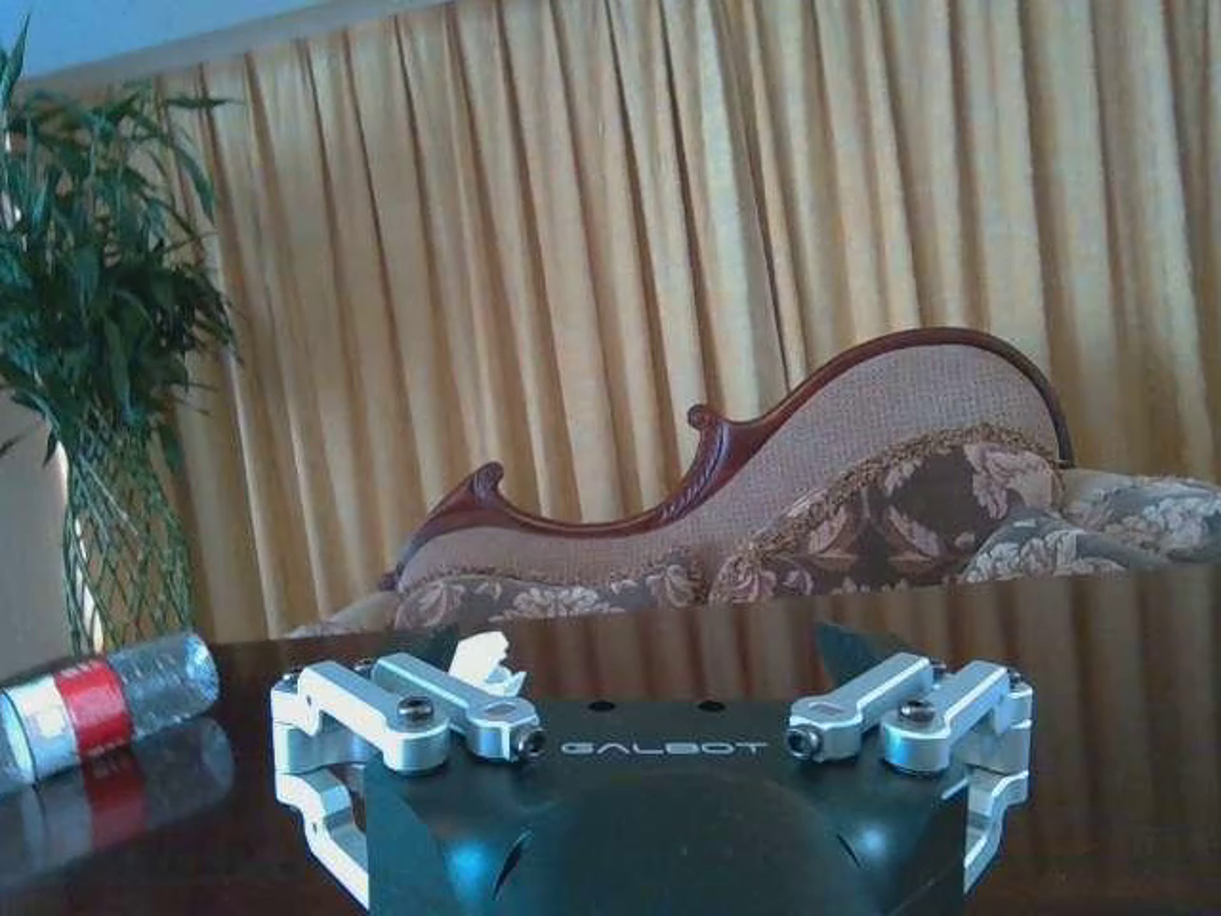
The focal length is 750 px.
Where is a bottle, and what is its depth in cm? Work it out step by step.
Pixel: (65, 716)
Opposite edges: (81, 662), (114, 748)
Apparent size = √((114 - 81)² + (748 - 662)²) = 92 px
True size ≈ 6.2 cm
Distance = focal length · true size / apparent size = 750 · 6.2 / 92 = 50.5 cm
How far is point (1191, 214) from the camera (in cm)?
205.6
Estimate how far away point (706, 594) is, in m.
1.662
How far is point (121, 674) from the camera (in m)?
0.507
